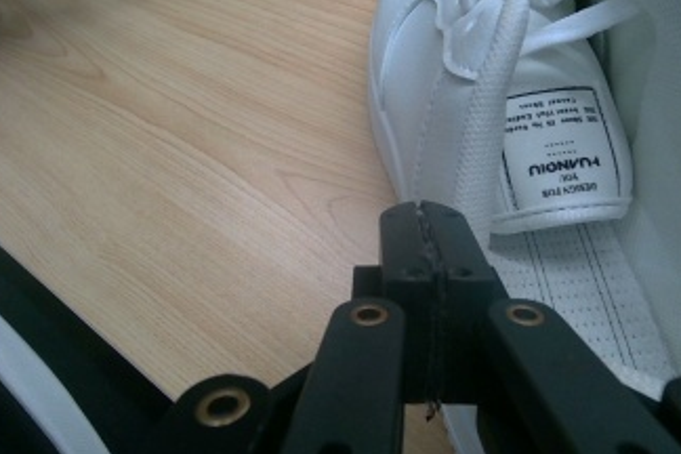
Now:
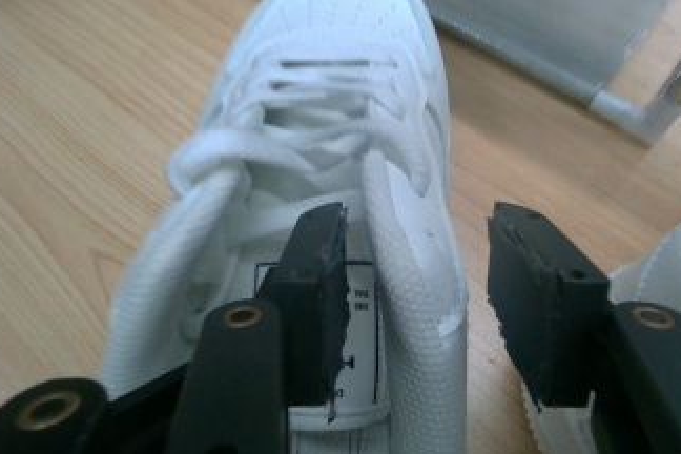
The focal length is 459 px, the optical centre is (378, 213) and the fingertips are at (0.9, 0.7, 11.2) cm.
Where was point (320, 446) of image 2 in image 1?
[559, 262]
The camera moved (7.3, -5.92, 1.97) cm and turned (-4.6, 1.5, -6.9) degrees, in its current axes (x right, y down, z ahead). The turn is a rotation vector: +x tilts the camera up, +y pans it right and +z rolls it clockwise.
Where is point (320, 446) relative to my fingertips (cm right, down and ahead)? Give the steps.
In image 1: (559, 262)
Lens distortion: small
Without the rotation = (559, 262) rotated by (4.6, -1.5, 6.9) degrees = (539, 245)
Shift in x = 539 - 320 = 219 px
Pixels from centre = 539 - 378 = 161 px
Depth = (focal length * move right - pixels from centre * move ahead) / shift = (459 * 7.3 - 161 * 1.97) / 219 = (3350.7 - 317.17) / 219 = 3033.53 / 219 = 13.9 cm
Right of the camera = (x - centre x) * depth / focal length = (320 - 378) * 13.9 / 459 = -1.8 cm
Down from the camera = (y - centre y) * depth / focal length = (446 - 213) * 13.9 / 459 = 7.1 cm
From the fingertips = (right, down, depth) - fingertips = (-1.8, 7.1, 13.9) - (0.9, 0.7, 11.2) = (-2.7, 6.4, 2.7) cm
Would closing now pinch that exact spot? no
